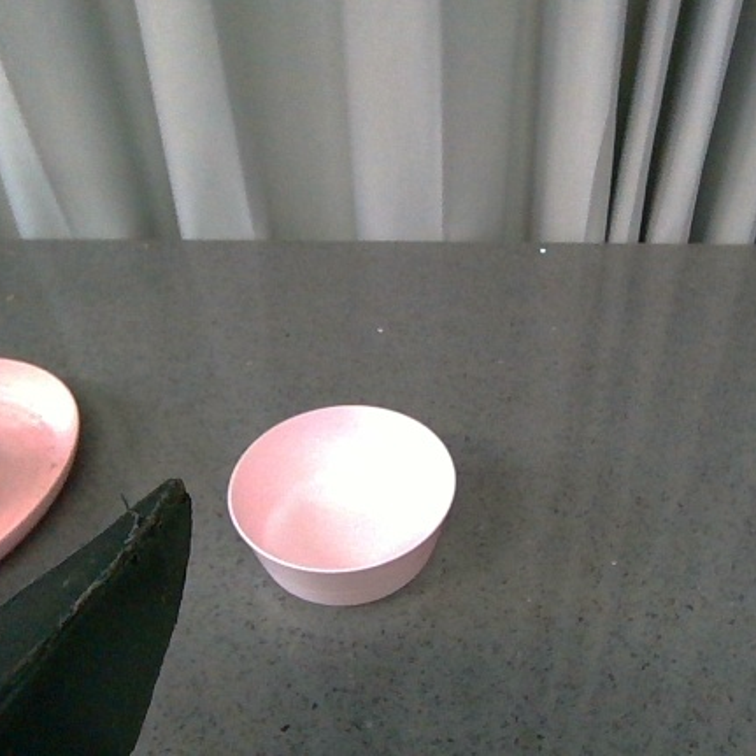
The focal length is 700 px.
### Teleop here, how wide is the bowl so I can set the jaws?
11.8cm

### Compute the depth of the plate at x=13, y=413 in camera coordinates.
47.9cm

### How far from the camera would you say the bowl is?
42.3cm

